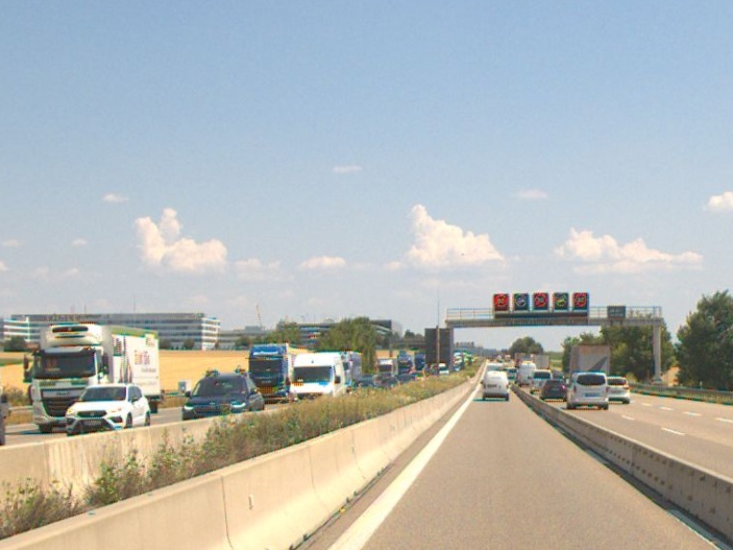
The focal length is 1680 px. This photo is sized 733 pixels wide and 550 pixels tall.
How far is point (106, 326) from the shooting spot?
207ft

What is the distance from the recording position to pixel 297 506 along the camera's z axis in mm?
16209

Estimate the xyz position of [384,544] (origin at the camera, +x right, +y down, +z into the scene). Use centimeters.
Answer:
(16, 237, 1553)

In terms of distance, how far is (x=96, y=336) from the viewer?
6232cm

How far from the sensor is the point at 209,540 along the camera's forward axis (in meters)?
11.5

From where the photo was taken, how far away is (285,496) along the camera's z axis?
15749mm

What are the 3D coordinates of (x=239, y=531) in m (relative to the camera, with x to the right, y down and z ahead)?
(-0.96, 1.86, 12.86)

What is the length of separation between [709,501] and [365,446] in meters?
8.52

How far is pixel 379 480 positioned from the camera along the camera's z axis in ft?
82.4

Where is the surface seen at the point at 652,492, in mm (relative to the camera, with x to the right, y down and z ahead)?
(3952, 2869, 23032)

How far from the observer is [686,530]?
1703 cm

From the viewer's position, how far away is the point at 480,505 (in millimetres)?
20476

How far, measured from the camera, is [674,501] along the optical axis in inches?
836
